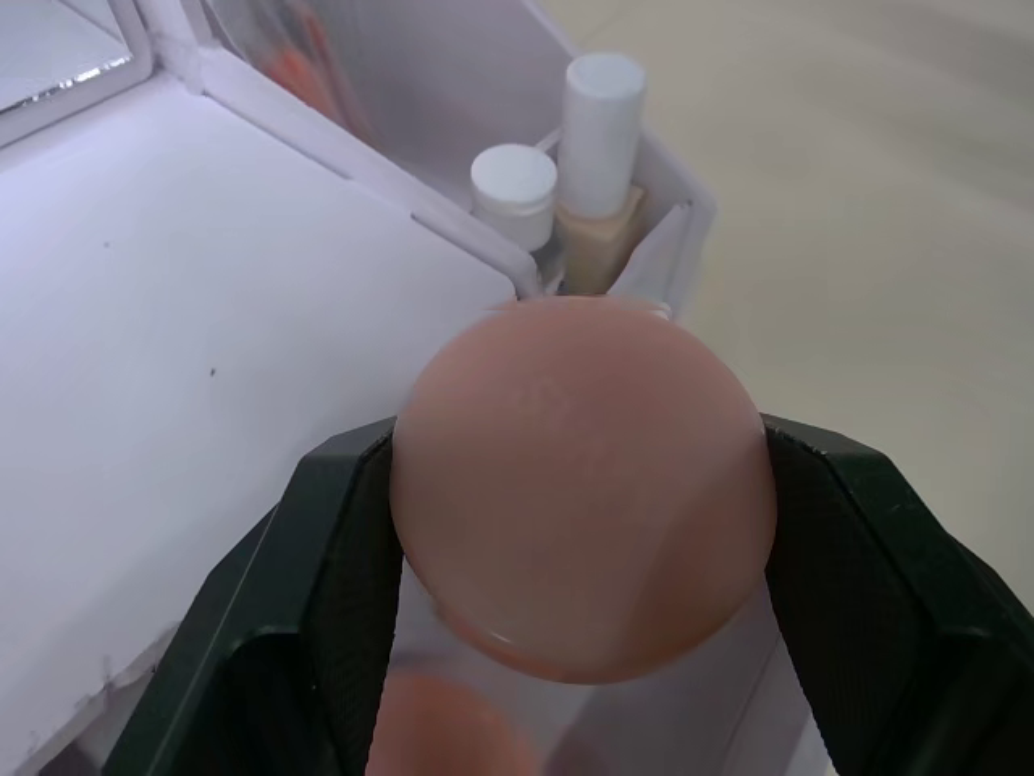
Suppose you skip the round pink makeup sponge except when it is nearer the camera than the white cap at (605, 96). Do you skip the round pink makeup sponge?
no
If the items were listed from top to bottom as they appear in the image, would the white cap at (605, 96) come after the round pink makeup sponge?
no
